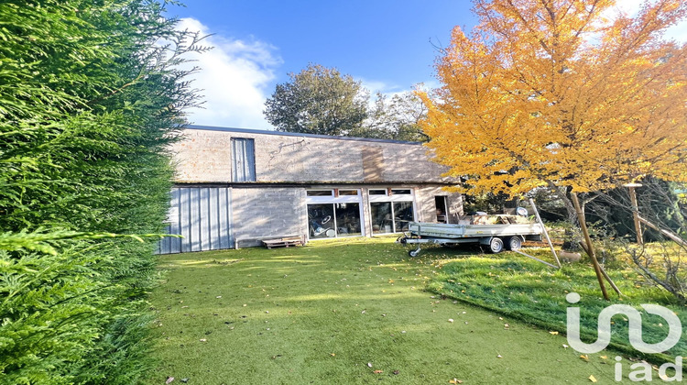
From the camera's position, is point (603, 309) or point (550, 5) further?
point (550, 5)

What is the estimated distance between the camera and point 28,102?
4.68ft

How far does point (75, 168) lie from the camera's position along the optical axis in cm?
156

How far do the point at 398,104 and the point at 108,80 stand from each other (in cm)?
2435

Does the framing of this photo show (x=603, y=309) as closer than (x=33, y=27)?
No

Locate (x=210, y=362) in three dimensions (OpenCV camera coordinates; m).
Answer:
(-1.38, 1.76, 2.88)

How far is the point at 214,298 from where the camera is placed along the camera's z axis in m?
5.02

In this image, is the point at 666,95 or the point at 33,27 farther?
the point at 666,95

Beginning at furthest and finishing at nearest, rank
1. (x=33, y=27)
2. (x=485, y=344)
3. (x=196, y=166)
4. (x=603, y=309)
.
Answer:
(x=196, y=166) > (x=603, y=309) > (x=485, y=344) > (x=33, y=27)

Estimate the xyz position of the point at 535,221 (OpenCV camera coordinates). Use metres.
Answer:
(7.67, 1.15, 11.14)

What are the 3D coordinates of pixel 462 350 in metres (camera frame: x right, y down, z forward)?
(1.33, 1.77, 3.12)

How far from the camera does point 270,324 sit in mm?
3877

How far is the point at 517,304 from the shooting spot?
4566 millimetres

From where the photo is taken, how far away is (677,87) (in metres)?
4.39

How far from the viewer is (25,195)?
1357 millimetres

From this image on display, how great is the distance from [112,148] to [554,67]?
707 centimetres

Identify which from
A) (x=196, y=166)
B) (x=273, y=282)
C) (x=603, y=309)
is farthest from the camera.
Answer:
(x=196, y=166)

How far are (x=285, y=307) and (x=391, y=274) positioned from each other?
10.1ft

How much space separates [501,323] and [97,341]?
4495 mm

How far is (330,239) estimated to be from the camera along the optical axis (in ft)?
45.2

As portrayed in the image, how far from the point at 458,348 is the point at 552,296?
2827 mm

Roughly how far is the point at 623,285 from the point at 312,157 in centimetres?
1178

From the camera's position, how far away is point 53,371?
1.30m
